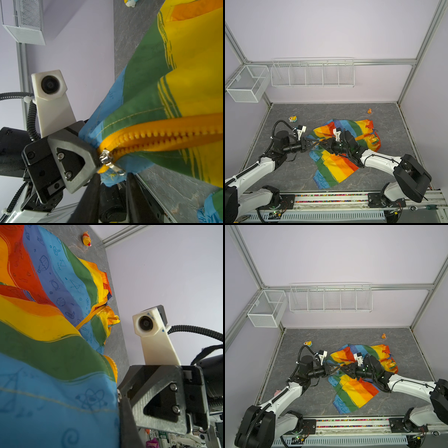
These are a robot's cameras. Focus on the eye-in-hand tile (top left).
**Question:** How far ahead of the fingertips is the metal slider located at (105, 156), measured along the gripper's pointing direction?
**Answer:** 8 mm

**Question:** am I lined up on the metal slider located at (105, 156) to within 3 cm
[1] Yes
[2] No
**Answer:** [1] Yes

